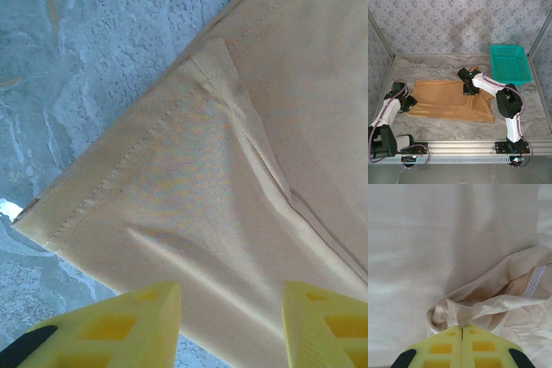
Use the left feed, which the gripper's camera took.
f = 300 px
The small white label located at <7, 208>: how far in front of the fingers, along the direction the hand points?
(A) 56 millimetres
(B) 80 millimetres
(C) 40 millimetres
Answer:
C
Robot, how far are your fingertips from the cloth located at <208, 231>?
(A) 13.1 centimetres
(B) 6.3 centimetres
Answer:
B
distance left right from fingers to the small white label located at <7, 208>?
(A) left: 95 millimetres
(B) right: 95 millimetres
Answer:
A
